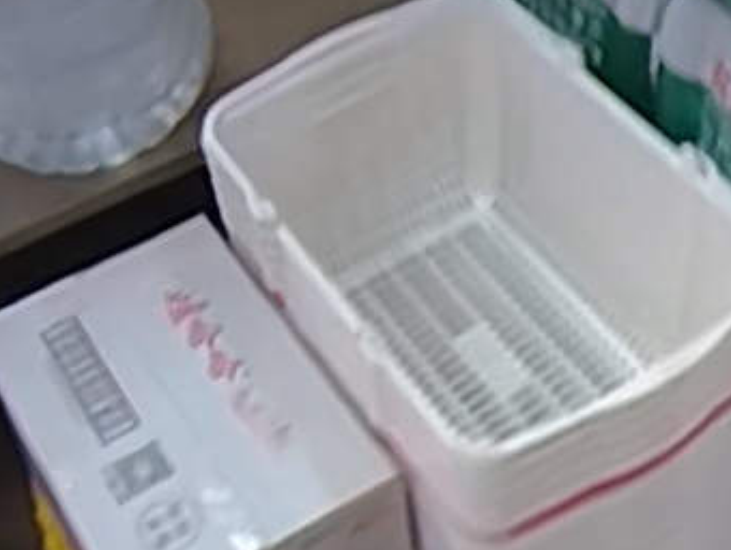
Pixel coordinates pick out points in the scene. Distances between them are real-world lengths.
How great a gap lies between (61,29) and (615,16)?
17.35 inches

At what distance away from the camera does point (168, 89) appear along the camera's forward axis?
3.945 ft

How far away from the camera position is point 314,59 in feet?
3.91

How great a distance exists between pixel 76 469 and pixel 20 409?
8.3 cm

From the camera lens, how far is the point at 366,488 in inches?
40.97

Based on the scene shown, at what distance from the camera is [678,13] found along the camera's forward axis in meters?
1.05

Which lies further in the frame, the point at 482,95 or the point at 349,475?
the point at 482,95

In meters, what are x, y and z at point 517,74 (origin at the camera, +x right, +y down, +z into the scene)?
(0.131, -0.174, 1.224)

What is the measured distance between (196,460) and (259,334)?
12.6 centimetres

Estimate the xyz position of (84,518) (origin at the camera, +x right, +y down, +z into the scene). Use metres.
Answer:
(-0.206, 0.178, 1.063)

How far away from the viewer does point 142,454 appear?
108.6 cm

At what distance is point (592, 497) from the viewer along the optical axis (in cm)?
102.1

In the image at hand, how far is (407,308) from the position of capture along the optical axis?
1.30m

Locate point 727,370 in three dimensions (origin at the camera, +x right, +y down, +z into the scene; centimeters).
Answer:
(25.2, 6.6, 99.8)

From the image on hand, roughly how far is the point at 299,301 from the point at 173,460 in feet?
0.55

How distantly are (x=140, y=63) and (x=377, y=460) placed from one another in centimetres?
37.6

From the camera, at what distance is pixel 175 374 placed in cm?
113.3

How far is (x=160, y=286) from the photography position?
3.871 ft

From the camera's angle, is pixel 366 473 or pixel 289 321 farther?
pixel 289 321

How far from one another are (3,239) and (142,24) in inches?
8.92
